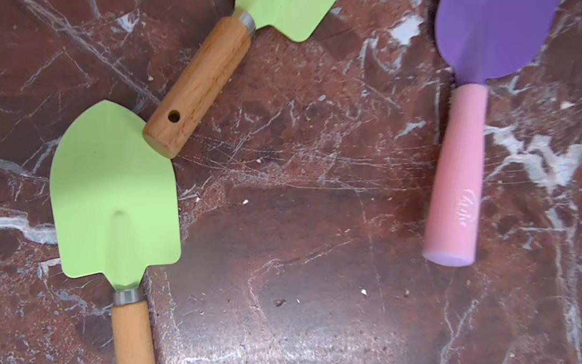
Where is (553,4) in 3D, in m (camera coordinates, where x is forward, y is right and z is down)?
(0.272, 0.152, -0.098)

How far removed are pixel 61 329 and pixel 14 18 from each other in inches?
7.05

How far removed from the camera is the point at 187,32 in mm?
218

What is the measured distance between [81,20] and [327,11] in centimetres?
14.7

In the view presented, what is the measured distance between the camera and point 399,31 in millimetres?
256

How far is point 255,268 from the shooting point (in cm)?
23.0

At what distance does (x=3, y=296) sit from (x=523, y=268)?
345 millimetres

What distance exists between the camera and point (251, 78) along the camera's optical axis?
22.9cm

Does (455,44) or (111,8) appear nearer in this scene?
(111,8)

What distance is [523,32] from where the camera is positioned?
0.271m

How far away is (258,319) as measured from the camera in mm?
230

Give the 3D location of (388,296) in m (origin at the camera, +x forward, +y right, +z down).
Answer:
(0.256, 0.062, 0.073)

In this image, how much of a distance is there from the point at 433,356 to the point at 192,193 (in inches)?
7.71

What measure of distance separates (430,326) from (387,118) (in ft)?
0.443

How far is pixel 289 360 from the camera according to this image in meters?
0.236

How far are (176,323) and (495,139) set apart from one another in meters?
0.238

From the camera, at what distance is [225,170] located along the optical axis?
0.224 meters

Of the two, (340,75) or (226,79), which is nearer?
(226,79)

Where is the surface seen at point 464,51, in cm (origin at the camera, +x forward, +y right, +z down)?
(26.3, 10.2, -7.4)

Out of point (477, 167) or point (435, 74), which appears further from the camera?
point (435, 74)

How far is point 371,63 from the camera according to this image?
9.89 inches
